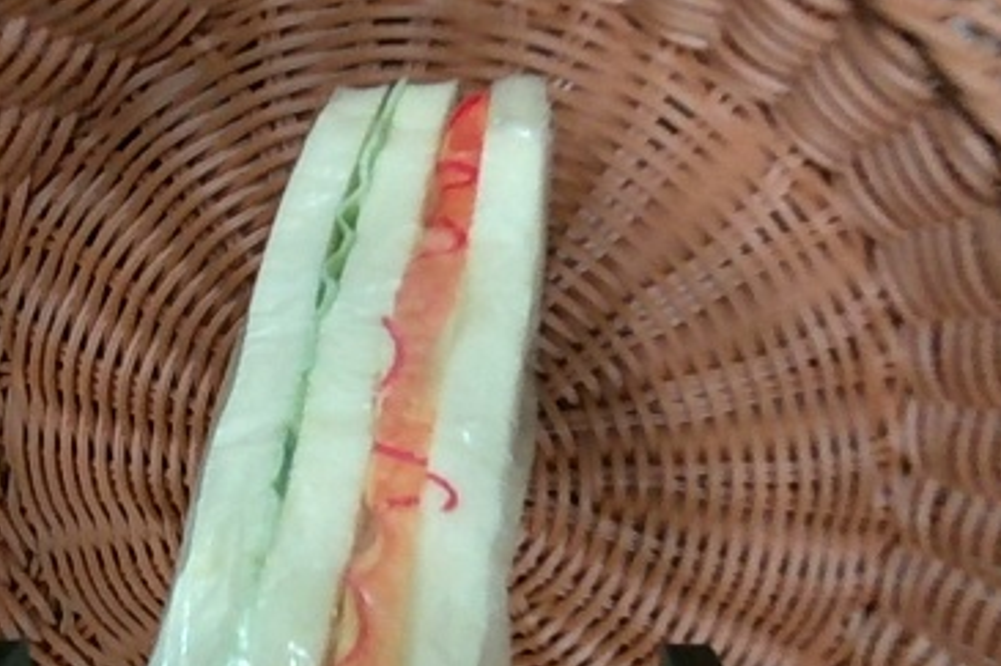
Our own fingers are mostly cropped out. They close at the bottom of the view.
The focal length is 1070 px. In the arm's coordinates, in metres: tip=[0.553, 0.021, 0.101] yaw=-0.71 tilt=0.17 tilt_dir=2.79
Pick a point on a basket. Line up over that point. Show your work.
Basket: pixel (865, 113)
Where the gripper would land: (353, 658)
Offset right in the picture ≈ 0.086 m
Offset up in the picture ≈ 0.079 m
Picture right, in the arm's axes = (cos(yaw), sin(yaw)) = (cos(-0.71), sin(-0.71)) = (0.758, -0.652)
Picture up, in the arm's axes = (-sin(yaw), cos(yaw)) = (0.652, 0.758)
Move = offset right × picture right + offset up × picture up = 0.086 × (0.758, -0.652) + 0.079 × (0.652, 0.758) = (0.117, 0.004) m
Target = tip + move = (0.553, 0.021) + (0.117, 0.004) = (0.670, 0.025) m
Distance to move = √(0.117² + 0.004²) = 0.117 m
Lined up before moving (within 0.02 m)? 0.117 ≥ 0.02, so no
